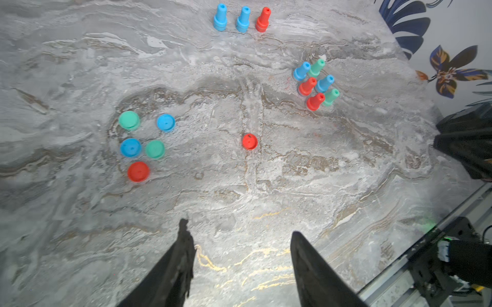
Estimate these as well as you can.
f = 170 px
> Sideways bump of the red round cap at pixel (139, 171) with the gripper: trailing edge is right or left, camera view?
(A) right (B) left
(A)
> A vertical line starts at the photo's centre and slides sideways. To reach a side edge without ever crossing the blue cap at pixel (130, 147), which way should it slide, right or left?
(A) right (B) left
(A)
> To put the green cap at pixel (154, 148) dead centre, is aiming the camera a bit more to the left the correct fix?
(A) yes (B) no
(A)
